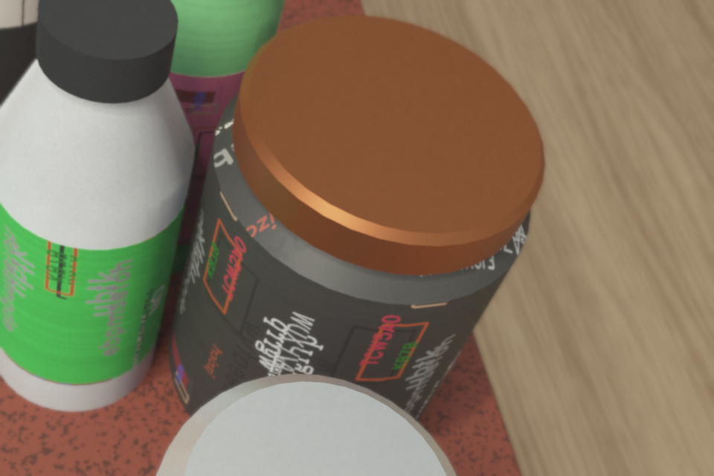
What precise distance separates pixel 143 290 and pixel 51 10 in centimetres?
8.3

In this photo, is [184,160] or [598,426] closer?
[184,160]

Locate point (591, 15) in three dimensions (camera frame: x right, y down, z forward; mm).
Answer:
(374, -354, 1692)

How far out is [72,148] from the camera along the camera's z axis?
9.41 inches

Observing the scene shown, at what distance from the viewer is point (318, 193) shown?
23.5cm

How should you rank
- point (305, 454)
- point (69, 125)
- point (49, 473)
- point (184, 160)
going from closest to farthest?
point (305, 454), point (69, 125), point (184, 160), point (49, 473)

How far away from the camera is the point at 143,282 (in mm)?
278

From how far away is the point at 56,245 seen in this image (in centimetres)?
25.5

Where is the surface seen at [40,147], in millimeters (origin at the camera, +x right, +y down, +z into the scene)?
(-72, -21, 241)

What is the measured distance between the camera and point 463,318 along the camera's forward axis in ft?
0.873

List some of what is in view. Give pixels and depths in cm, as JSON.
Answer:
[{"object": "jar", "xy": [354, 213], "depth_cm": 23.4}]

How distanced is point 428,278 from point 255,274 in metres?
0.041

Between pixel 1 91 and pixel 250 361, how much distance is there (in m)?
0.159

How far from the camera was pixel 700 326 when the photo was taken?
1.323 metres

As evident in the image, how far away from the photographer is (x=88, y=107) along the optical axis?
0.770ft

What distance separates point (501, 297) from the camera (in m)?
1.269

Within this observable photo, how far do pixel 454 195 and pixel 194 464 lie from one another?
10.2 cm

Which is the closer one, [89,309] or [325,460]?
[325,460]
